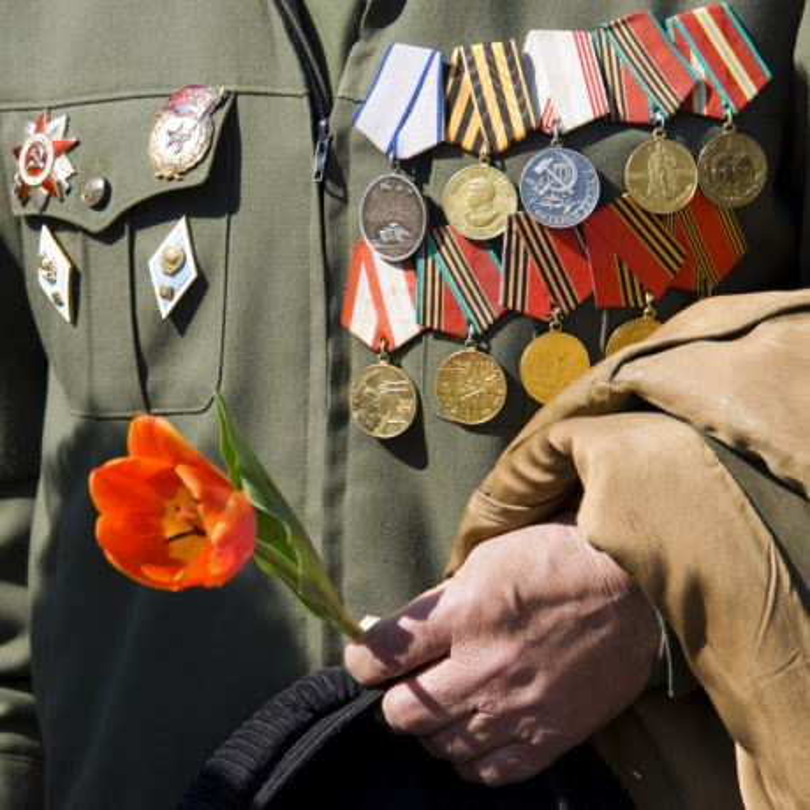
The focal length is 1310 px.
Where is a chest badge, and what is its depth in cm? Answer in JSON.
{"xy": [43, 162], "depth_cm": 61.0}
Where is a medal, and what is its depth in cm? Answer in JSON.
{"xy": [400, 139], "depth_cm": 54.6}
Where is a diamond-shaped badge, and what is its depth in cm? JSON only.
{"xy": [173, 268], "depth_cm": 57.9}
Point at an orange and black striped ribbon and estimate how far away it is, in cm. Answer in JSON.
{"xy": [488, 99], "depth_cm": 54.0}
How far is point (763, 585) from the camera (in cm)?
43.6
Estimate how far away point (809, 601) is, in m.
0.44
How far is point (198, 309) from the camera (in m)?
0.58
